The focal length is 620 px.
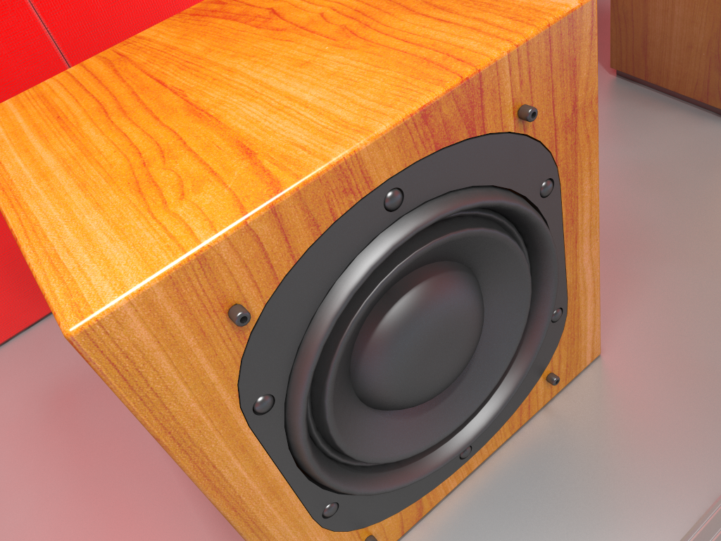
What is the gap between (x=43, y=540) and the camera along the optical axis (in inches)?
24.9

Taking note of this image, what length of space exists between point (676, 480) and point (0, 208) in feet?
1.78

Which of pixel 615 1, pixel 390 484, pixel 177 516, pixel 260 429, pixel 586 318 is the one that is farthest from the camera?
pixel 615 1

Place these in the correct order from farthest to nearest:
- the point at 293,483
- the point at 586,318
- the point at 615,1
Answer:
the point at 615,1 → the point at 586,318 → the point at 293,483

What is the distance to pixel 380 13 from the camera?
447 millimetres

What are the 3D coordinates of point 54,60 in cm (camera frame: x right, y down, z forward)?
(-38, -26, 77)

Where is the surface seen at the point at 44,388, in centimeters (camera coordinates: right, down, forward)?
(-41, 15, 80)

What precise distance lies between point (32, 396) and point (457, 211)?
660 millimetres

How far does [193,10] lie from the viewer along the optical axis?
1.88 ft

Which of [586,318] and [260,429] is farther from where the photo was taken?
[586,318]

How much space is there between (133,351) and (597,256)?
1.27 ft

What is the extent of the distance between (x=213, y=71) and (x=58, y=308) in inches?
9.0

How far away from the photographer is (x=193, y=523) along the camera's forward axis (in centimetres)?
60

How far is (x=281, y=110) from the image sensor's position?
376 millimetres

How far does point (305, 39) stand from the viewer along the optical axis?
449 mm

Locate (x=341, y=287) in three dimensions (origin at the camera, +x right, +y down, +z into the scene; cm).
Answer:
(-1, 1, 36)

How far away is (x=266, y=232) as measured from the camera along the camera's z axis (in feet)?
1.03

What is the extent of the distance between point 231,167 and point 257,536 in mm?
245

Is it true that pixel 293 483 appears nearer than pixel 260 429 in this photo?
No

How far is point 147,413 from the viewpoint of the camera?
1.05 ft

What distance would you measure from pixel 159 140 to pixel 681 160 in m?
0.67

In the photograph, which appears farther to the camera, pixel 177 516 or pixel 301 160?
pixel 177 516

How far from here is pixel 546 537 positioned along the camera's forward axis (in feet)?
1.67
